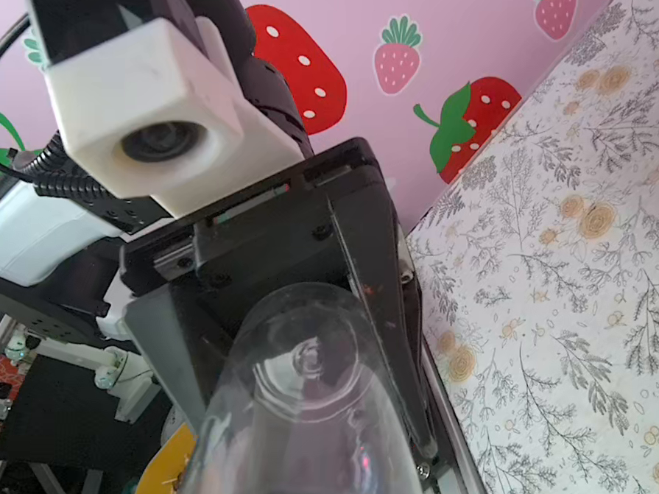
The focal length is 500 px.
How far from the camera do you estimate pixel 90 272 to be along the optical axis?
429 millimetres

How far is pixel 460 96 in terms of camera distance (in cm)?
72.7

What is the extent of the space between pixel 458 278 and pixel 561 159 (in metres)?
0.18

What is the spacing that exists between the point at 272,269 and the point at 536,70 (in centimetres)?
70.6

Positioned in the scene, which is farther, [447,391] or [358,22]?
[358,22]

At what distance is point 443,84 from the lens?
2.349ft

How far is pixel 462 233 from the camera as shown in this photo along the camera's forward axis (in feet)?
2.12

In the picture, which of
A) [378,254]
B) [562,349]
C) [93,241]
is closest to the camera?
[378,254]

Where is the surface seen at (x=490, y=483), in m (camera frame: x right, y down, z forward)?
(0.152, 0.205, 0.440)

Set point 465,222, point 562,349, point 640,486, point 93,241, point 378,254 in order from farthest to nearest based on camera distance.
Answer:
point 465,222
point 562,349
point 93,241
point 640,486
point 378,254

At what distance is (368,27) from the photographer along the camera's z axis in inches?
26.23

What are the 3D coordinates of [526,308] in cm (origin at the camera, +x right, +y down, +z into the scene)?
(21.1, 6.0, 49.8)

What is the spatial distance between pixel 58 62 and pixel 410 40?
643 millimetres

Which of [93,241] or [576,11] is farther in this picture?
[576,11]

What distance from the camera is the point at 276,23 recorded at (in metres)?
0.66

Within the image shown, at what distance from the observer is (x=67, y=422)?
1.40 metres

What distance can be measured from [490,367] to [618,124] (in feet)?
0.94

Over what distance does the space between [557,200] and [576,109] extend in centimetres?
12.4

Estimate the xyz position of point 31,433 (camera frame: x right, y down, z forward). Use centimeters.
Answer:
(-74.4, 44.6, 137.6)

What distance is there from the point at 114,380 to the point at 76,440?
0.19 metres

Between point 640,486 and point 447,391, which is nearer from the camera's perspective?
point 640,486

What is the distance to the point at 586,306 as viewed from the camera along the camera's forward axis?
0.44 meters

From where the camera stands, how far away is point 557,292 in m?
0.48
